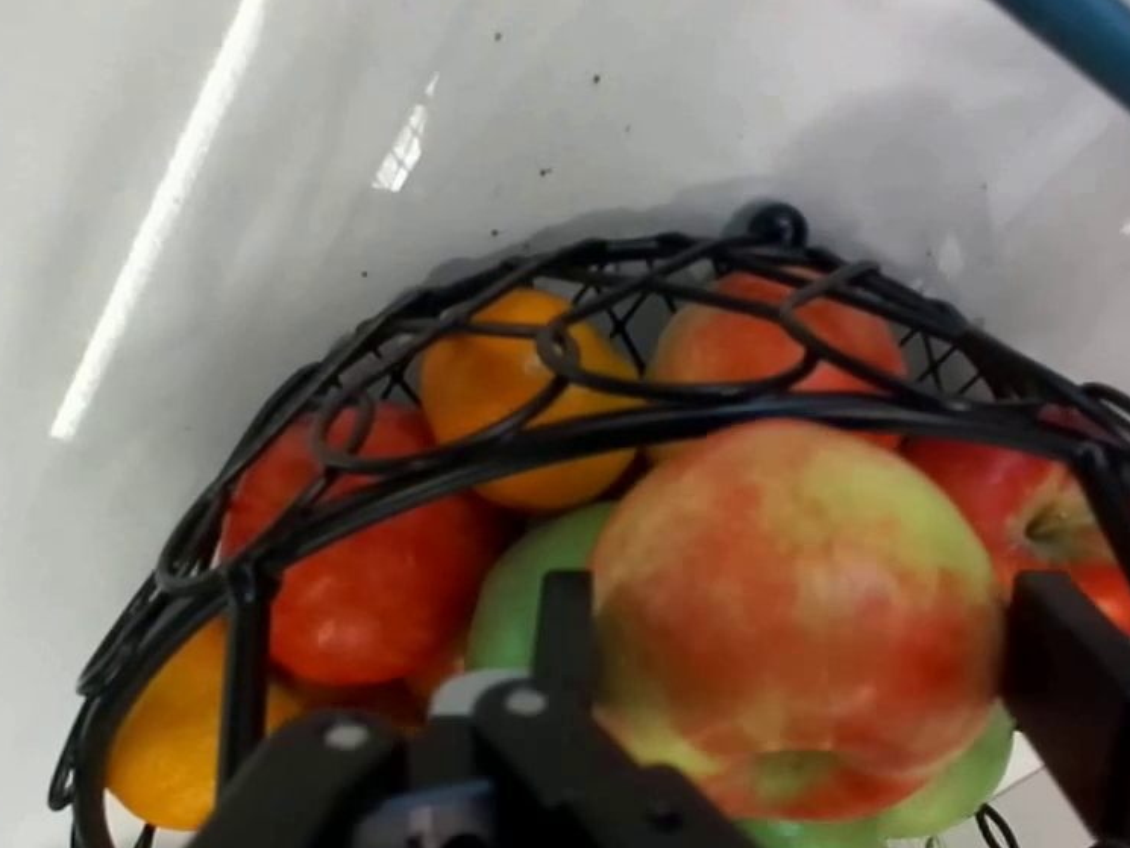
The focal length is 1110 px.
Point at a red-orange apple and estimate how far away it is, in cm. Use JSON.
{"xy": [798, 609], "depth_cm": 15.2}
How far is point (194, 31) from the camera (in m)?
0.231
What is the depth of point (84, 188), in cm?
25.4
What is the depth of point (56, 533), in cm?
33.4
